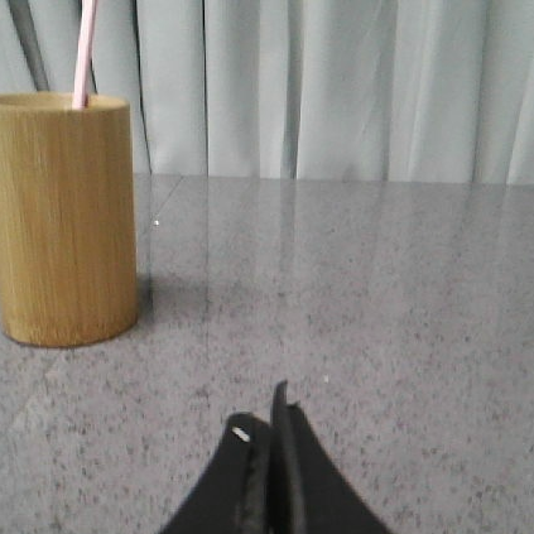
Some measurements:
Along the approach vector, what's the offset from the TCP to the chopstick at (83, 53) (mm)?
Looks like 282 millimeters.
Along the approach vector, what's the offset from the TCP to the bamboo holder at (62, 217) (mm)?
Looks like 219 millimeters.
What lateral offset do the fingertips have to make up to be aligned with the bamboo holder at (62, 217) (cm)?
Around 10.6 centimeters left.
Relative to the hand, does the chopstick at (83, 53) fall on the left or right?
The answer is left.
